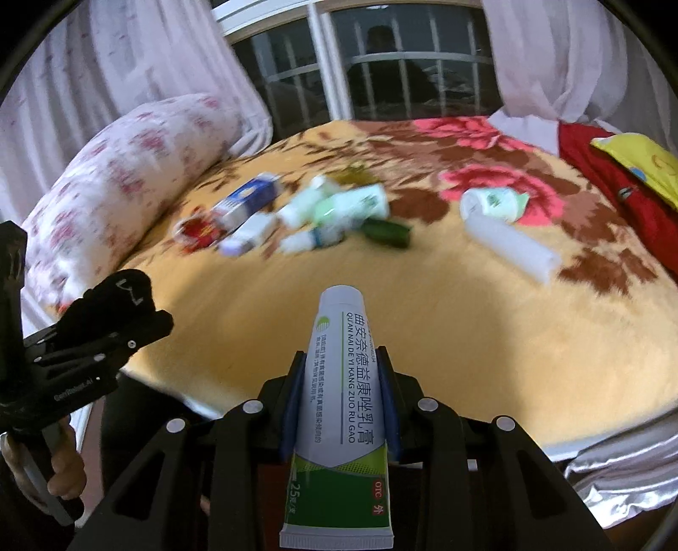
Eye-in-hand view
Q1. What's the spatial distance between point (x=516, y=290) and point (x=123, y=224) (centimetres)?
A1. 56.8 centimeters

Q2. Does the camera see point (x=395, y=238) from a shorter distance than point (x=443, y=318)? True or false?
A2. false

Q3. Of point (x=307, y=97) and point (x=294, y=400), which sits deeper in the scene?
A3. point (x=307, y=97)

Q4. If I'm looking through this camera, how far away is point (x=123, y=224) (centimetres)?
A4. 33.5 centimeters

